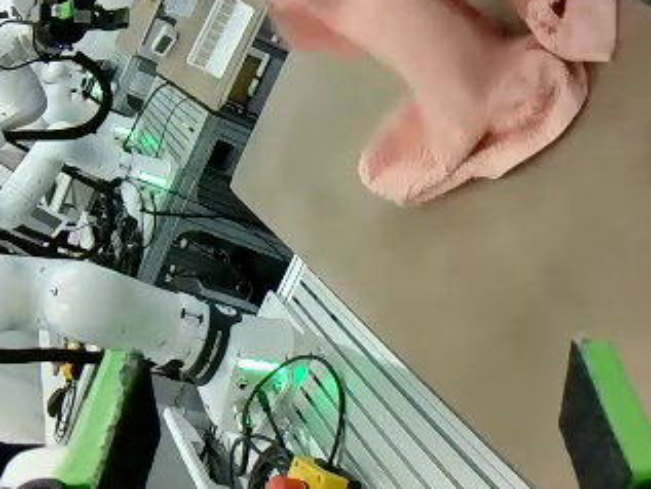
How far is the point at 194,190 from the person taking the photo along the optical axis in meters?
2.153

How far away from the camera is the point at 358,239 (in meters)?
0.836

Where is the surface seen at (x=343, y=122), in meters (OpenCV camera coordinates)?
(0.024, -0.160, 0.968)

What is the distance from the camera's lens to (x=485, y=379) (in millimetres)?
591

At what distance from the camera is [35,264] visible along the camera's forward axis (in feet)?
3.223

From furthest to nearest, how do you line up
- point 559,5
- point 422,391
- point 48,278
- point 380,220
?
point 48,278 → point 422,391 → point 380,220 → point 559,5

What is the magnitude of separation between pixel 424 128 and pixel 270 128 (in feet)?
1.633

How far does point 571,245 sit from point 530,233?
0.051 meters

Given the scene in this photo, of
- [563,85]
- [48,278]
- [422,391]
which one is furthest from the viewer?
[48,278]

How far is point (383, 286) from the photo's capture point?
76.3cm

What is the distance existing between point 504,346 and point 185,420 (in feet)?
3.048

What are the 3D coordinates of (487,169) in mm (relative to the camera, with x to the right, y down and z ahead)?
(146, -66, 655)

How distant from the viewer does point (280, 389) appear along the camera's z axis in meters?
1.123

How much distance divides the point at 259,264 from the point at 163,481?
54.12 inches

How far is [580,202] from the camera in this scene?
562 millimetres

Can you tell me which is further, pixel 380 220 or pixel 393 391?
pixel 393 391

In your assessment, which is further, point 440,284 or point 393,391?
point 393,391

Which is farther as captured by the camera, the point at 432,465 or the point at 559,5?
the point at 432,465

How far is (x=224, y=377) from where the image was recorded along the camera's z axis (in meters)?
1.112

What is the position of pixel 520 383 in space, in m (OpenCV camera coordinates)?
(0.150, 0.109, 0.556)

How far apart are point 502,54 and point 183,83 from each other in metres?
1.875

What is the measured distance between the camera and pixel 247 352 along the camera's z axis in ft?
3.645

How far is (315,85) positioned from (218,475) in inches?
26.08
